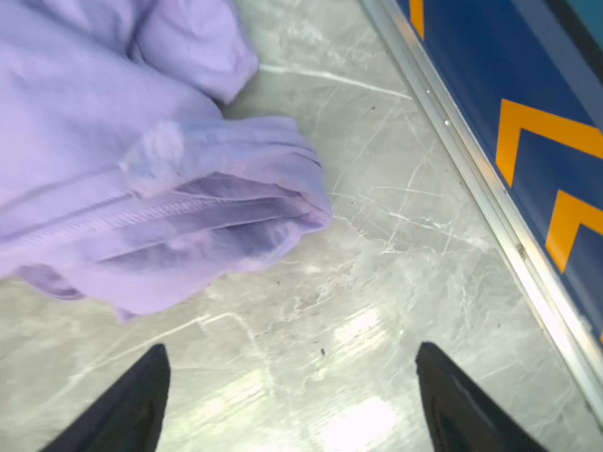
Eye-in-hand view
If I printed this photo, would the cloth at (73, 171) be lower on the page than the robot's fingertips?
no
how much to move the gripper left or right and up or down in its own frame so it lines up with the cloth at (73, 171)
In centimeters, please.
11.4 left, 2.7 up
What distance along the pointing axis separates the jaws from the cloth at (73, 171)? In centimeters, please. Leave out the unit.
8.1
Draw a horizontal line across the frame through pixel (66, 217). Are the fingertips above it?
no
